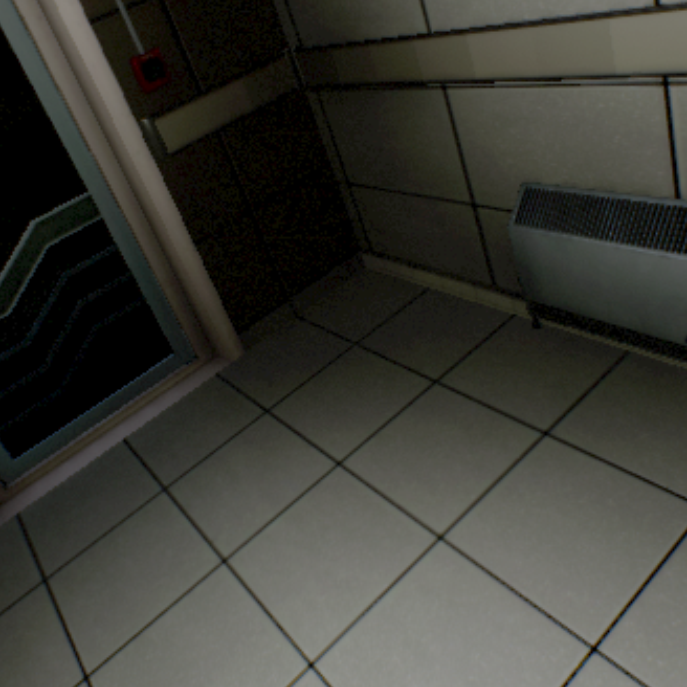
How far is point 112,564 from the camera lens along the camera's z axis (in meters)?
2.40

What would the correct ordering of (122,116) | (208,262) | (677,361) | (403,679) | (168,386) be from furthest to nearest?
(168,386) > (208,262) > (122,116) > (677,361) > (403,679)

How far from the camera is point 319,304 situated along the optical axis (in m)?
3.39

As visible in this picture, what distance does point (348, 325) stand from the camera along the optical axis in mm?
3149

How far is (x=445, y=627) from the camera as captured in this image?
6.09 feet

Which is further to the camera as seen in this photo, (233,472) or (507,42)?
(233,472)

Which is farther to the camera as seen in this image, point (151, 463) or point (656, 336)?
point (151, 463)

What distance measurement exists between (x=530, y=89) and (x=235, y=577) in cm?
180

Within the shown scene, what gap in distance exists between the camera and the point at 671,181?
1.93 m

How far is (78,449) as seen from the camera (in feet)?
9.92

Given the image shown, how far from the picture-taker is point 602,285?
2185 mm

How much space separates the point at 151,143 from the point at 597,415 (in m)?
1.96

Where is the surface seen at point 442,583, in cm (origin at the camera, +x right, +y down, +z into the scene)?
(27, 64, 196)

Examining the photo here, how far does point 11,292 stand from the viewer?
2.67m

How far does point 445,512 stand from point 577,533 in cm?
38

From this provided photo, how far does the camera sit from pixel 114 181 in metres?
2.75

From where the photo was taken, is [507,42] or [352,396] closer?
[507,42]

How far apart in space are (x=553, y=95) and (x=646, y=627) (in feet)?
4.80

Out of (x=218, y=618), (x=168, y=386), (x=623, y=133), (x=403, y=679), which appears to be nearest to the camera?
(x=403, y=679)

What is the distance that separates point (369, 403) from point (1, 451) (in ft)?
5.19

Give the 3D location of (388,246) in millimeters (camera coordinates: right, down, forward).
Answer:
(217, -496, 3291)

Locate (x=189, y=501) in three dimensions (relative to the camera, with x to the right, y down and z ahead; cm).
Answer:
(-57, 57, 253)

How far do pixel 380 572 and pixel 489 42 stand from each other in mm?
1638
